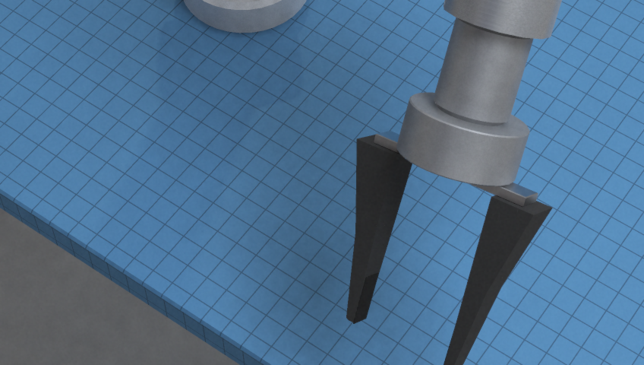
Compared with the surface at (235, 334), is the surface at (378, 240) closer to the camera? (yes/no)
yes
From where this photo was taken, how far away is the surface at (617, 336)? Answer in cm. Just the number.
96.0
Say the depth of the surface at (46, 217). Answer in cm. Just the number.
101.5
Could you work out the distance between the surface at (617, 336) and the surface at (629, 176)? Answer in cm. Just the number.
13.1
